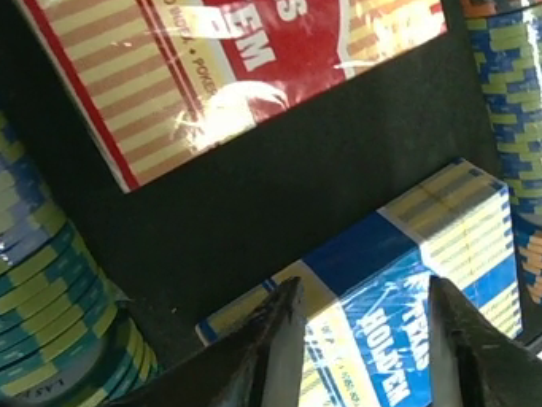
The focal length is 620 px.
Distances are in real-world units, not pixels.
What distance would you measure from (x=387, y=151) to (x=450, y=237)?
3.0 cm

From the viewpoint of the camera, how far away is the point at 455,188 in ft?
0.569

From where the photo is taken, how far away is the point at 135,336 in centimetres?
15.4

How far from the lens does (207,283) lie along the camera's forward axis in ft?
0.529

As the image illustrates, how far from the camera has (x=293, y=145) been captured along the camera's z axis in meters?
0.160

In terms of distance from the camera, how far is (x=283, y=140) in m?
0.158

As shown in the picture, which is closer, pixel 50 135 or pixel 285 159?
pixel 50 135

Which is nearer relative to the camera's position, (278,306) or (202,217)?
(278,306)

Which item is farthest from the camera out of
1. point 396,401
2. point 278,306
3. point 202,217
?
point 396,401

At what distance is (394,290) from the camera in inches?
6.48

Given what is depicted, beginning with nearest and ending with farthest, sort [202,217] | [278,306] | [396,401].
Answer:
[278,306]
[202,217]
[396,401]

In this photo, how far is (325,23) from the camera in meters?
0.146

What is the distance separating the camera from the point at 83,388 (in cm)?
14.3

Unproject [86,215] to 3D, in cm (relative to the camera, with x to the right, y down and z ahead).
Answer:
(-4.0, 0.3, 14.6)

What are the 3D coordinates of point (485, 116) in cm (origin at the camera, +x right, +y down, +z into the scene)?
(6.5, -2.6, 18.1)

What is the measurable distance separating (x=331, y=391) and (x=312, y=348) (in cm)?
1.8

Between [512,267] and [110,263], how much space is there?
4.61 inches

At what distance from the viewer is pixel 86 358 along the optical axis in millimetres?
146

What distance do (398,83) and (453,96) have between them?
0.065 feet

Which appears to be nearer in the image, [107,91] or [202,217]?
[107,91]

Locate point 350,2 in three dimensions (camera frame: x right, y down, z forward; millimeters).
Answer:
(19, -48, 147)

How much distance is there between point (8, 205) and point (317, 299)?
0.241ft

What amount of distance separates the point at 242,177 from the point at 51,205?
0.043 m
